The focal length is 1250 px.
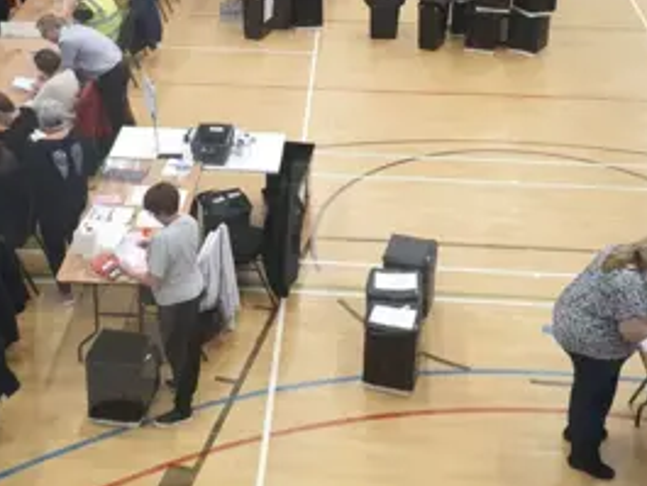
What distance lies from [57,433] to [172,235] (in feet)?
4.99

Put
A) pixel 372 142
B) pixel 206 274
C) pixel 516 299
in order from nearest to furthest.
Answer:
pixel 206 274
pixel 516 299
pixel 372 142

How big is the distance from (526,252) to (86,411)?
12.4ft

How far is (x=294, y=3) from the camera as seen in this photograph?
14283 mm

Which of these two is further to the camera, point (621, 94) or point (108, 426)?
point (621, 94)

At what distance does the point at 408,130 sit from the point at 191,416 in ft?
15.7

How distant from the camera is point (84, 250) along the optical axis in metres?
8.27

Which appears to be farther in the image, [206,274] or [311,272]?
[311,272]

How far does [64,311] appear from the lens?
897 cm

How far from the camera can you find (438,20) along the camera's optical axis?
45.3 ft

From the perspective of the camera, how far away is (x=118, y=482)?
736 cm

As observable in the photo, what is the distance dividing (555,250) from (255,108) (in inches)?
142

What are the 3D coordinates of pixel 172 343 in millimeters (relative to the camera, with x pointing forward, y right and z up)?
(7741, -942, -622)

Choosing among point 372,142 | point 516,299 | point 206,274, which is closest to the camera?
point 206,274

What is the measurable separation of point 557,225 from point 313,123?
279 centimetres

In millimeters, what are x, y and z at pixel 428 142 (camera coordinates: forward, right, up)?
(11631, 970, 929)

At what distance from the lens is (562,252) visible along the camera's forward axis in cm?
988

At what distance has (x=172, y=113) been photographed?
39.1ft

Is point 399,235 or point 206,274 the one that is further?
point 399,235

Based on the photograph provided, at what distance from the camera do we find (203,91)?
12486 millimetres

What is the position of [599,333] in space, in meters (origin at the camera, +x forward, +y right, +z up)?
(6.77, 1.48, -0.48)

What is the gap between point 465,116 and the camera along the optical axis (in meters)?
12.2

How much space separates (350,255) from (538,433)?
8.00 ft
